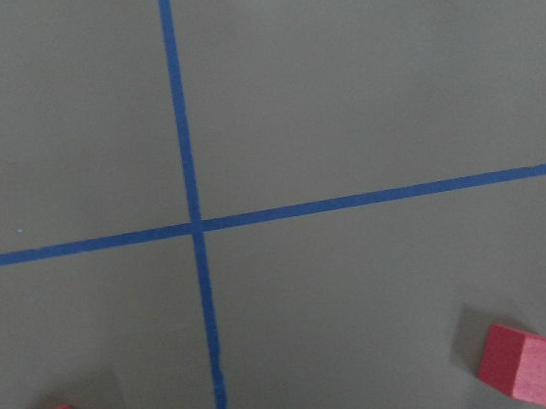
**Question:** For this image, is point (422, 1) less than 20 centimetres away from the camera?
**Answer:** No.

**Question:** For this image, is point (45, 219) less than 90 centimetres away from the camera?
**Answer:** Yes.

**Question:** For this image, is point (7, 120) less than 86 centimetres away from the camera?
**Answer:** Yes.

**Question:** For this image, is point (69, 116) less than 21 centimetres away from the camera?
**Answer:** No.

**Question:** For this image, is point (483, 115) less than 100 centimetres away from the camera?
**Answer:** Yes.

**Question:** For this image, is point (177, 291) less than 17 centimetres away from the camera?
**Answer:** No.

